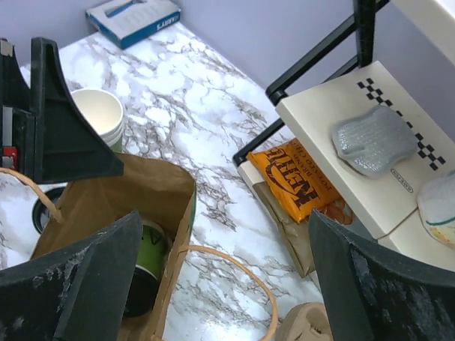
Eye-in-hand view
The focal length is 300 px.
- gap fingertips the orange crisp packet seen at <297, 183>: 16.6 inches.
- lateral correction for the brown paper handle seen at <56, 213>: Left.
- tool tip to the brown paper handle seen at <56, 213> along axis: 2.6 inches.
